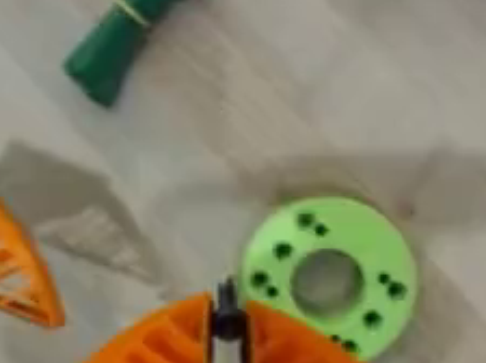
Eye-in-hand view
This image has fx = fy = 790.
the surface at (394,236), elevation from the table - 1.9 centimeters.
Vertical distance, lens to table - 42.1 centimeters.
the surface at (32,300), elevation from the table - 15.9 centimeters.
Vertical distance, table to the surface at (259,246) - 1.5 centimeters.
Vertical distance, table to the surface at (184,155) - 0.0 centimeters.
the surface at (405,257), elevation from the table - 1.9 centimeters.
